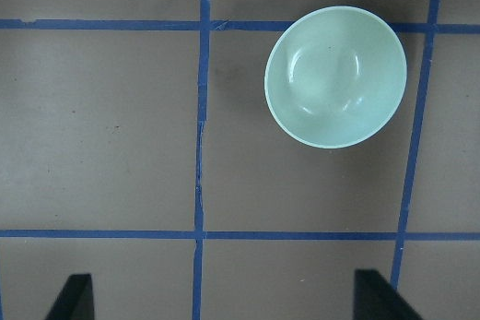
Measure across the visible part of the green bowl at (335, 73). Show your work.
Actual size ≈ 13.6 cm
Edge pixels: (283, 129), (387, 25)
Apparent size = √((387 - 283)² + (129 - 25)²) = 147 px
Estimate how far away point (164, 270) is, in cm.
51.7
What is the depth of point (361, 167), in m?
0.488
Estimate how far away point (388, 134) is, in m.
0.479
